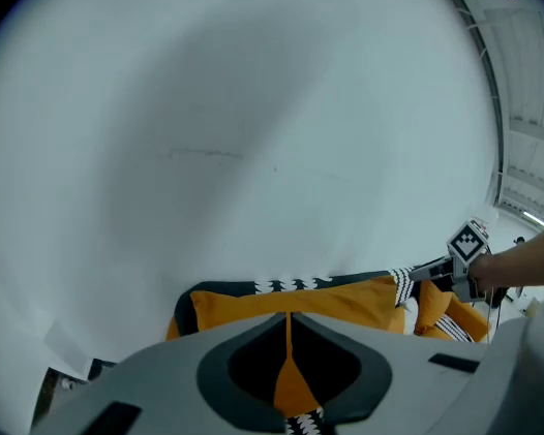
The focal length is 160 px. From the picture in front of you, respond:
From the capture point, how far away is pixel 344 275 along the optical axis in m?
0.476

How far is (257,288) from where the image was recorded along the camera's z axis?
0.358m

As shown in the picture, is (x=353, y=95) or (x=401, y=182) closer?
(x=353, y=95)

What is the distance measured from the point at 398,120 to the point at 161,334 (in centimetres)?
95.9

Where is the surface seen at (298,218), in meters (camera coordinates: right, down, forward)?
(0.061, 0.002, 0.361)

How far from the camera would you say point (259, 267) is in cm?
37.2

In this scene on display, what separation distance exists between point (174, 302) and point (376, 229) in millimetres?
642

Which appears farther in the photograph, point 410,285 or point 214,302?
point 410,285

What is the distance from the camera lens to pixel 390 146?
366 mm

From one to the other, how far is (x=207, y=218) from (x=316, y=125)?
29.2 cm

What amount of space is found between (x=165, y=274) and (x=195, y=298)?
12.4 cm

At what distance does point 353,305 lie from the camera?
0.963 feet

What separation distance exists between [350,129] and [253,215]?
297mm

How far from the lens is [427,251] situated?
0.687 metres

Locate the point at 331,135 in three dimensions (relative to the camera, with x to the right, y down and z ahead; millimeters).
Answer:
(127, -183, 315)

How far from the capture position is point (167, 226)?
10.96 inches

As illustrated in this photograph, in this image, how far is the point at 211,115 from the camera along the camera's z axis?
241mm

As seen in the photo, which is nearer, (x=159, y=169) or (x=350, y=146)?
(x=159, y=169)

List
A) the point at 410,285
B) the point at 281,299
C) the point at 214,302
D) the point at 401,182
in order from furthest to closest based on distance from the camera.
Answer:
1. the point at 410,285
2. the point at 401,182
3. the point at 281,299
4. the point at 214,302

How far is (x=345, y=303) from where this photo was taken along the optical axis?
295mm

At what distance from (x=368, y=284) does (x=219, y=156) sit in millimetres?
477

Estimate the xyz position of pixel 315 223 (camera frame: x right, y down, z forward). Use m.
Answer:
(0.109, 0.014, 0.380)

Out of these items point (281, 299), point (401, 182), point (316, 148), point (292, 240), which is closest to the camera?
point (281, 299)
